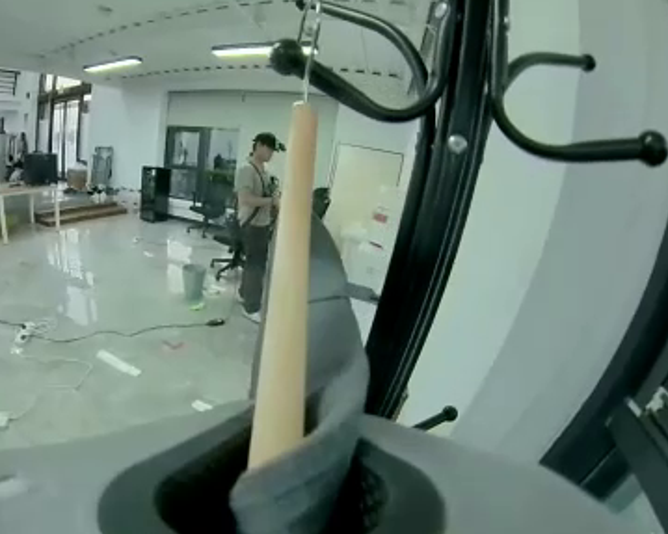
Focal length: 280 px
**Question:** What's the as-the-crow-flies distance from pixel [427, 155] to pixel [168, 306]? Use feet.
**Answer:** Roughly 8.1 feet.

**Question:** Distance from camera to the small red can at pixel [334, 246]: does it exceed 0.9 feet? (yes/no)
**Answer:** Not in view.

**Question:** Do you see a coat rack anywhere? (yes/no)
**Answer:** Yes.

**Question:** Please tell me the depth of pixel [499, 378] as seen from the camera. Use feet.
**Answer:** Roughly 1.3 feet.

